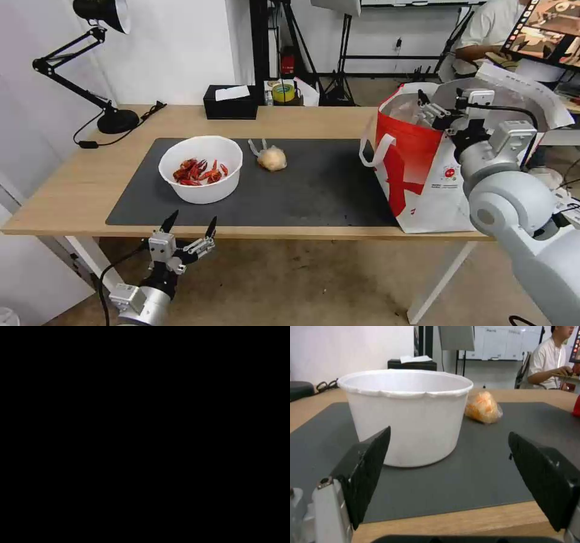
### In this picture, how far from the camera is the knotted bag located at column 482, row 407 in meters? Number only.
0.388

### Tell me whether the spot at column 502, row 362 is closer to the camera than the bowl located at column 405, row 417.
No.

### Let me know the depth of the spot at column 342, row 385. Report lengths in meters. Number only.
0.218

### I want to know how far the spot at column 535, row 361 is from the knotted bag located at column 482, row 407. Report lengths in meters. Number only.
1.910

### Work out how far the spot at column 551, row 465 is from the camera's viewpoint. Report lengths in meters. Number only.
0.079

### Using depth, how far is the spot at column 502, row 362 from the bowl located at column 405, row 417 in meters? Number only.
3.300

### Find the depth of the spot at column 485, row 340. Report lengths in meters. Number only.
2.692

